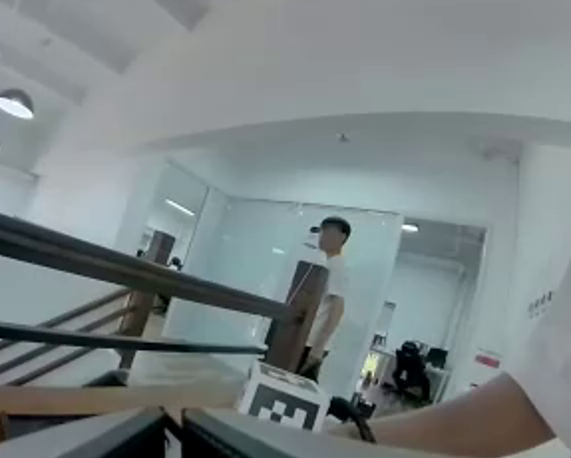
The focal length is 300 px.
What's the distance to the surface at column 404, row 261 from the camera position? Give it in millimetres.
5568

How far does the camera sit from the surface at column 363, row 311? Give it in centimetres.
327.3

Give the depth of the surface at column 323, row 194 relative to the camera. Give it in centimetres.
381.4

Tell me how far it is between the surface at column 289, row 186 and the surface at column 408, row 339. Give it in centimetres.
340.2

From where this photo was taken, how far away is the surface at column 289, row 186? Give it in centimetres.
402.3

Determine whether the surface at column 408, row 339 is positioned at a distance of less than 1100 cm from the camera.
yes

